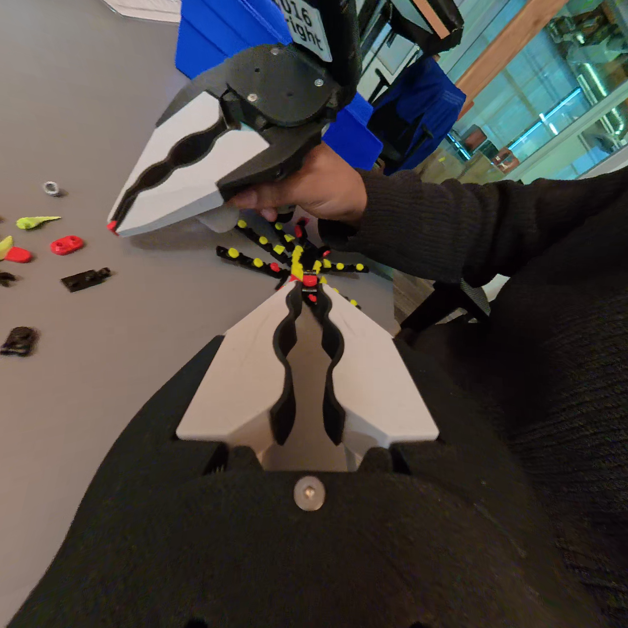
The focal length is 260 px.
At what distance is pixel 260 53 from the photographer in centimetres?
17.1

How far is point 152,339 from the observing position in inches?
6.16

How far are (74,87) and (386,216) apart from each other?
28.9cm

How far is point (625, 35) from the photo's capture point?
102.13 inches

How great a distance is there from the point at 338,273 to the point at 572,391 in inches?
8.96

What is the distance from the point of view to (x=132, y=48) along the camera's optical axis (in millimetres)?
298

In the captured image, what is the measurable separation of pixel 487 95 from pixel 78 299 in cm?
600.2

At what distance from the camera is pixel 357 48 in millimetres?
165

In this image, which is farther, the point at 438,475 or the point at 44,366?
the point at 44,366

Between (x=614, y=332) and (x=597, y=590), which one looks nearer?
(x=597, y=590)

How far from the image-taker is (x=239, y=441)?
0.210ft

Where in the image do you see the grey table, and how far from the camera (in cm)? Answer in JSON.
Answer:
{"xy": [102, 340], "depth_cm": 14.1}

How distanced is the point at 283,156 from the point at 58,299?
14.4 centimetres

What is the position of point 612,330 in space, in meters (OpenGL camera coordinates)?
(0.203, -0.011, -0.180)

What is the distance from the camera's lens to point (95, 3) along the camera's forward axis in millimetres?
297

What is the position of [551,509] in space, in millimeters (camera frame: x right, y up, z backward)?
(145, -120, -161)

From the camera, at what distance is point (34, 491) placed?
102 millimetres

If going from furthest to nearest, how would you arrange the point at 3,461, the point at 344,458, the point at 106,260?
the point at 344,458 → the point at 106,260 → the point at 3,461
